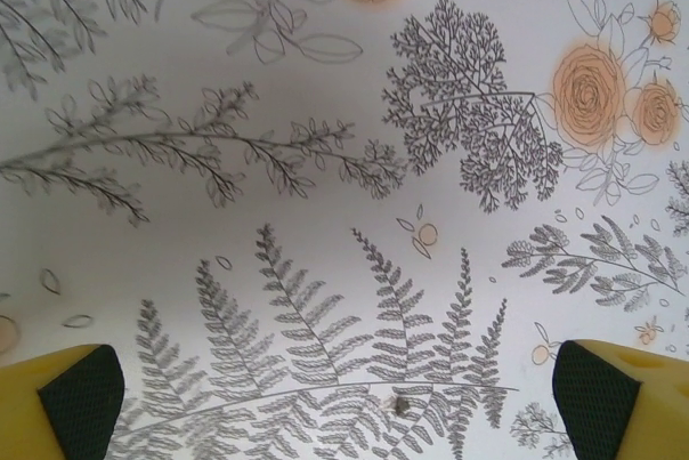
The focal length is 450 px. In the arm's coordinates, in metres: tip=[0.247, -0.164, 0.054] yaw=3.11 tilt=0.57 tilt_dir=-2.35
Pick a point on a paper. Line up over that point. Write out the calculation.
Paper: at (330, 170)
Where the gripper would land: (279, 311)
Offset right in the image ≈ 0.018 m
Offset up in the image ≈ 0.042 m
Image right, in the arm's axes = (cos(yaw), sin(yaw)) = (cos(3.11), sin(3.11)) = (-1.000, 0.032)
Image up, in the arm's axes = (-sin(yaw), cos(yaw)) = (-0.032, -1.000)
Move = offset right · image right + offset up · image up = 0.018 · (-1.000, 0.032) + 0.042 · (-0.032, -1.000) = (-0.019, -0.041) m
Target = tip + move = (0.247, -0.164) + (-0.019, -0.041) = (0.228, -0.205) m
Distance to move = √((-0.019)² + (-0.041)²) = 0.045 m
Lined up to begin with (within 0.02 m)? 0.045 ≥ 0.02, so no
